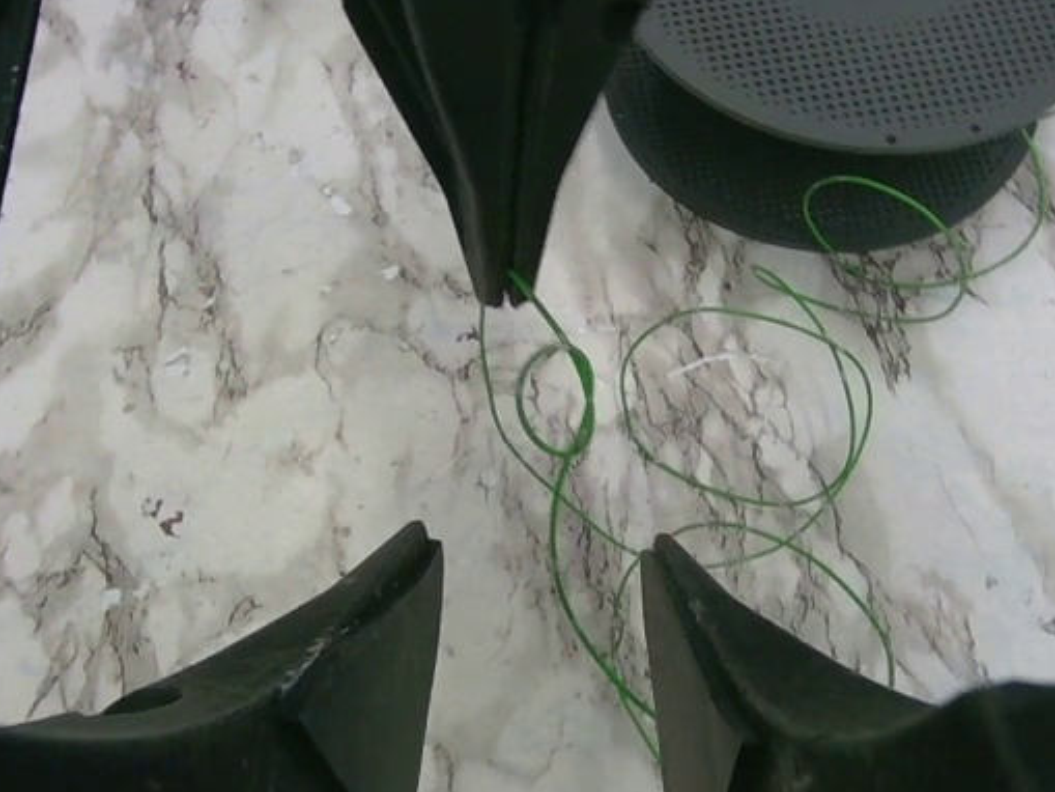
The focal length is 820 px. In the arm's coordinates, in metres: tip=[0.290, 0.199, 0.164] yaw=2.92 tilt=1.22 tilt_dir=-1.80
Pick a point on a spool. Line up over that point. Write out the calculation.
Spool: at (782, 69)
Spot straight below the gripper: (551, 649)
Gap right in the picture ≈ 0.086 m
Gap up in the picture ≈ 0.194 m
Picture right, in the arm's axes = (cos(yaw), sin(yaw)) = (cos(2.92), sin(2.92)) = (-0.976, 0.220)
Picture up, in the arm's axes = (-sin(yaw), cos(yaw)) = (-0.220, -0.976)
Move = gap right · picture right + gap up · picture up = 0.086 · (-0.976, 0.220) + 0.194 · (-0.220, -0.976) = (-0.127, -0.170) m
Goal = tip + move = (0.290, 0.199) + (-0.127, -0.170) = (0.163, 0.029) m
Distance to move = √((-0.127)² + (-0.170)²) = 0.212 m
Lined up to begin with (within 0.02 m)? 0.212 ≥ 0.02, so no
